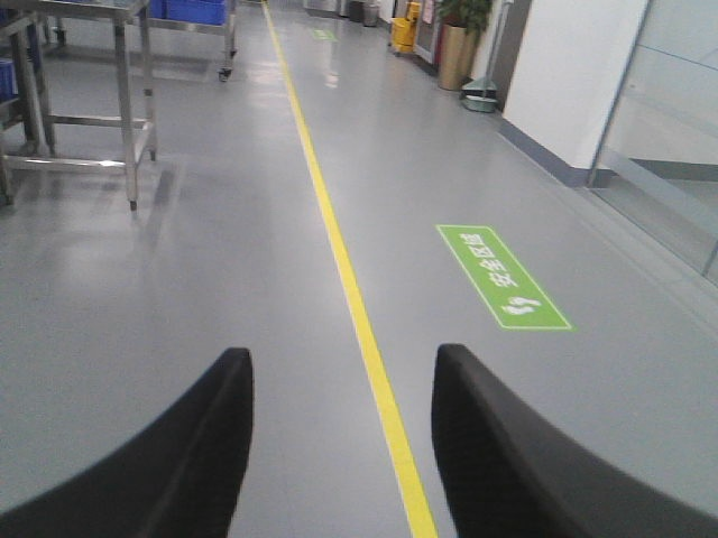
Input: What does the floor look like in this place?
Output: It is a smooth, shiny grey floor with a yellow line running along it.
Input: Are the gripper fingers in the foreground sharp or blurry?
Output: They look blurry
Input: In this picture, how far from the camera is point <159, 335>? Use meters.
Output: roughly 1.63 m
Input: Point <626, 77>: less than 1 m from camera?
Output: nope
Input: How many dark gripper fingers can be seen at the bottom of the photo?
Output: Two
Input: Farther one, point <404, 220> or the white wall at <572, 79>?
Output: the white wall at <572, 79>
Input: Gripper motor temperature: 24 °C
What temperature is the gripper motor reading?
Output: The gripper motor is reading 24 °C.
